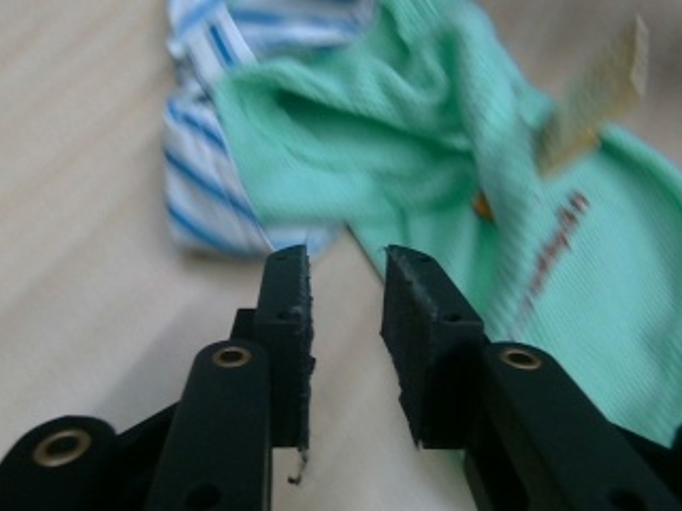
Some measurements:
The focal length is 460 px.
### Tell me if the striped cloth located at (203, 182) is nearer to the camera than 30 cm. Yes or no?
yes

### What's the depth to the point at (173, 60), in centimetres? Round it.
It's about 19 cm away.

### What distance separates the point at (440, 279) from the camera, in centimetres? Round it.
That's 8 cm.

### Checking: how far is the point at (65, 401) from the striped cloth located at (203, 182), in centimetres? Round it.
8 cm

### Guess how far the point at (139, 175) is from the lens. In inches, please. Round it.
It's roughly 6 in from the lens.

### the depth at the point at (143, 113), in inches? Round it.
It's roughly 7 in from the lens.

